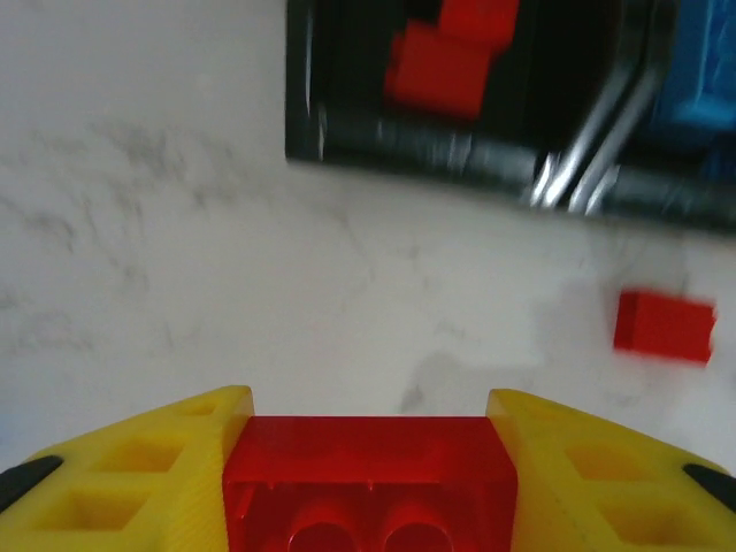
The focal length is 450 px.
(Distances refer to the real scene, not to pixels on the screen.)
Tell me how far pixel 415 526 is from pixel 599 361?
0.19m

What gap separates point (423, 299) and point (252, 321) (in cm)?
8.3

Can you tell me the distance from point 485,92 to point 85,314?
0.22 m

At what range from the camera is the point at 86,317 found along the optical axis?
0.21m

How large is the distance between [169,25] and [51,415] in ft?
0.64

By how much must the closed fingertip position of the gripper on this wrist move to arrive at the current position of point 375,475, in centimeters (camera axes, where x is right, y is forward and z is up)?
(0.0, -2.4, -0.2)

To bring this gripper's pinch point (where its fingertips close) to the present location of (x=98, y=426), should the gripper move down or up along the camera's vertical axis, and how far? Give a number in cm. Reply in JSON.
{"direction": "down", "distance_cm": 4.1}

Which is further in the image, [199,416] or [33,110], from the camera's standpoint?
[33,110]

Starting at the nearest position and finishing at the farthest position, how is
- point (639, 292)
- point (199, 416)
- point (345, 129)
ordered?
point (199, 416)
point (345, 129)
point (639, 292)

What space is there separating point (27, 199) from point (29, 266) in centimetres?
3.2

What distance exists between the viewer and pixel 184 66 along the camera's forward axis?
22.1 centimetres

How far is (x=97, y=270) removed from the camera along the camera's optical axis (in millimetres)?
212

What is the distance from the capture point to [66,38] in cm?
21.8

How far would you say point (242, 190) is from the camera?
0.717 ft

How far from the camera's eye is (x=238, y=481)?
0.07 meters

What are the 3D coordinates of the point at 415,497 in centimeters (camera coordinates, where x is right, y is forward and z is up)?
(0.8, 7.1, -3.6)

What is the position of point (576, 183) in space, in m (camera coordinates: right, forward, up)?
(0.087, 0.185, 0.037)

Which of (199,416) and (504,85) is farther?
(504,85)

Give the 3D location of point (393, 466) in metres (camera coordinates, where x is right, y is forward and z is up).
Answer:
(0.004, 0.073, -0.031)

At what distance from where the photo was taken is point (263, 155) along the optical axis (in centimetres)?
22.0

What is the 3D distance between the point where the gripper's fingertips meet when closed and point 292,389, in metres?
0.13

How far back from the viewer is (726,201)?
0.19 m

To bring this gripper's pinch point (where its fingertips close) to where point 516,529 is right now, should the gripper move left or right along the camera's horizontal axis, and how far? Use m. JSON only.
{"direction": "right", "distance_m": 0.023}

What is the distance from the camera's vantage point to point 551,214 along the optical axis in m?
0.23

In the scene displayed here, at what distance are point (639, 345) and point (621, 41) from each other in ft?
0.44

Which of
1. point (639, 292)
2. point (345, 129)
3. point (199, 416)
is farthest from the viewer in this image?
point (639, 292)

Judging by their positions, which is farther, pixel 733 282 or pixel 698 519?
pixel 733 282
